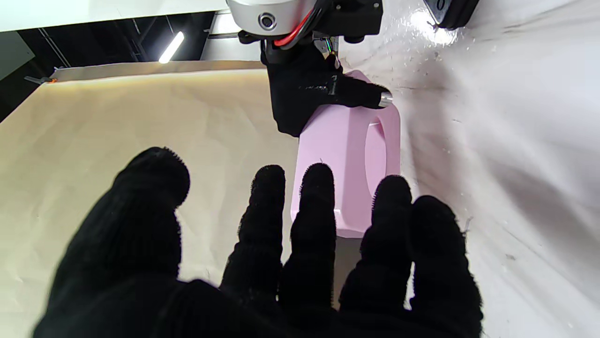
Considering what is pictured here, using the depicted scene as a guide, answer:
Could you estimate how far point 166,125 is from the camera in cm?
81.0

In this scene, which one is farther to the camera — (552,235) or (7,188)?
(7,188)

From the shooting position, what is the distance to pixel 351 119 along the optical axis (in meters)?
0.239

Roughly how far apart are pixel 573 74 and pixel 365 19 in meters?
0.139

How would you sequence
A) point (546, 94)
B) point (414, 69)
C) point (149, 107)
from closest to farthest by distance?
point (546, 94)
point (414, 69)
point (149, 107)

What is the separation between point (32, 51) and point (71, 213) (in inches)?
107.44

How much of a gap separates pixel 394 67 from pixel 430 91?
0.423ft

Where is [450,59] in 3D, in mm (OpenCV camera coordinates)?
(162, -120, 268)

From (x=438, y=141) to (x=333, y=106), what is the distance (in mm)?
145

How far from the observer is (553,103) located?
6.42 inches

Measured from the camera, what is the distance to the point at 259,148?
739 millimetres

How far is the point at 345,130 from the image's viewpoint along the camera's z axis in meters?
0.237

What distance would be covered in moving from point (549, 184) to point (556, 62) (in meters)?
0.079

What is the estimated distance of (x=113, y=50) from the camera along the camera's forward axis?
134.14 inches

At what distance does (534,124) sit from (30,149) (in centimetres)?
111.4

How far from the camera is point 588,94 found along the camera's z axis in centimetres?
14.2

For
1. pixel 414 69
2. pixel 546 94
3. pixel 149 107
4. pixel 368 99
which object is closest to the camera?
pixel 546 94

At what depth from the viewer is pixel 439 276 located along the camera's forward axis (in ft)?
0.304

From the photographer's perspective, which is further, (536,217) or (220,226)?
(220,226)

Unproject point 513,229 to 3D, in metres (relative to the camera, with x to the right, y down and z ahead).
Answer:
(0.173, 0.045, 0.203)

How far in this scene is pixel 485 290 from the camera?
0.241 metres

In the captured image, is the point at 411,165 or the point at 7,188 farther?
the point at 7,188

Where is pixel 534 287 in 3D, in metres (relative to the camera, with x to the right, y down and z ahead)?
(0.176, 0.084, 0.187)
